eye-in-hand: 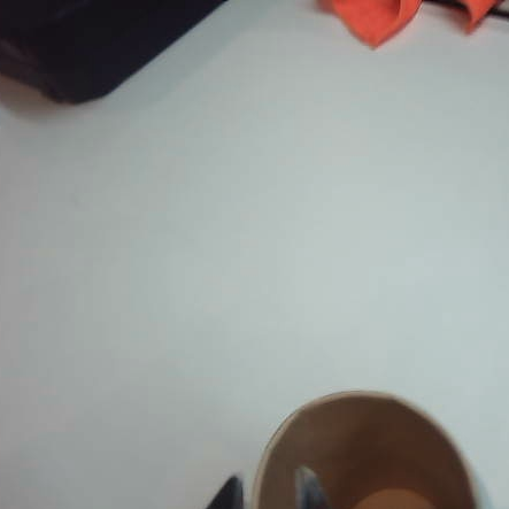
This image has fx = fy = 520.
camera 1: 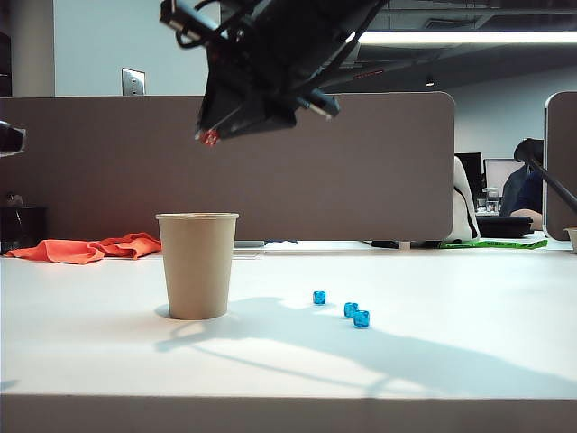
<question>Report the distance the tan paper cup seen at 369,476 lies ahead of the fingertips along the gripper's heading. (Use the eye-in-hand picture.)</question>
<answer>95 millimeters</answer>
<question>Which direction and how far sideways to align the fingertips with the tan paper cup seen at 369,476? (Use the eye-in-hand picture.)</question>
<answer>29 millimeters to the right</answer>
